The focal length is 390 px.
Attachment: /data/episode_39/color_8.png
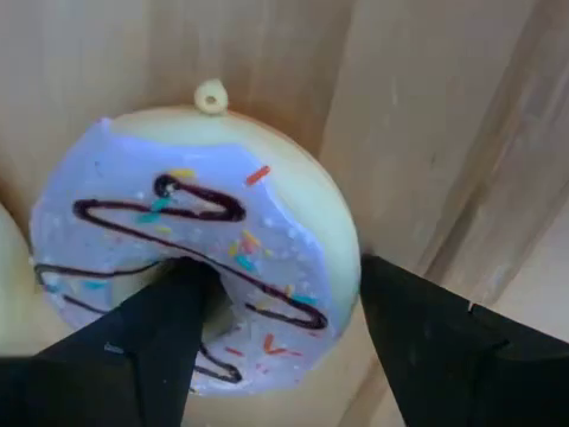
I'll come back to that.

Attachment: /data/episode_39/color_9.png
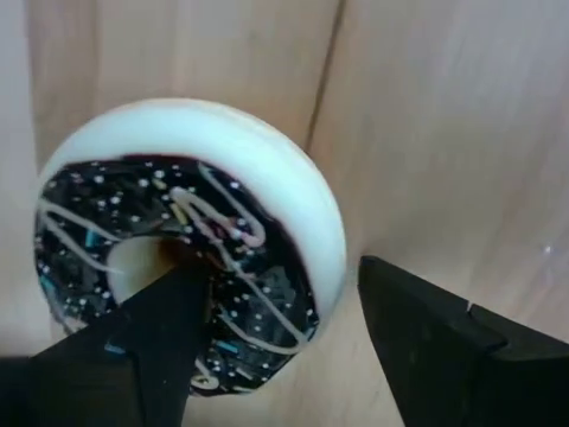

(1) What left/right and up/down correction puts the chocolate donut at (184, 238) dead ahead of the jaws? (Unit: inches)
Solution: left 1.1 inches, up 0.7 inches
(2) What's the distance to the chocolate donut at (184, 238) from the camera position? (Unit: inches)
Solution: 3.6 inches
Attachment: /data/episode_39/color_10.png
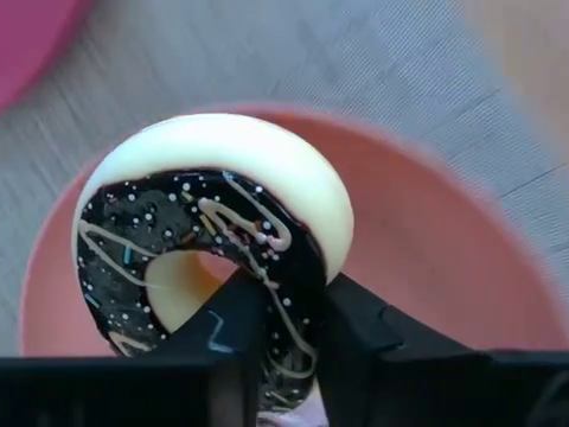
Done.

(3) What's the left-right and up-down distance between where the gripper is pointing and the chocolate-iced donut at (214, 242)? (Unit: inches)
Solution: left 0.7 inches, up 0.8 inches
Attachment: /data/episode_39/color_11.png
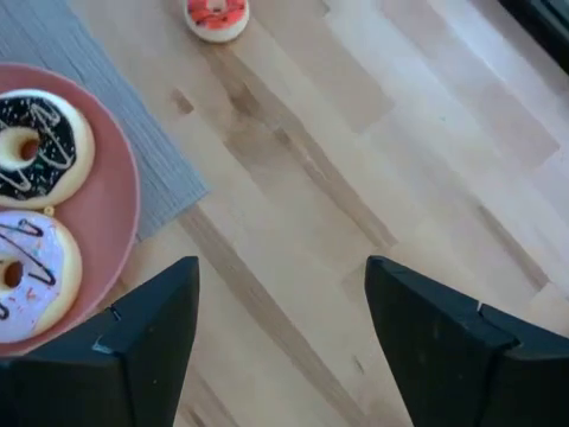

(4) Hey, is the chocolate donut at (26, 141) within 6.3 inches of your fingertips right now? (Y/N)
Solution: N
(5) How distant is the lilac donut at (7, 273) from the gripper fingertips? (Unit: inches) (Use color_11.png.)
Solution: 8.3 inches
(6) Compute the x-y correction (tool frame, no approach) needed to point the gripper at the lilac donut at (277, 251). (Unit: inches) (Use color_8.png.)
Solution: left 0.2 inches, up 0.8 inches
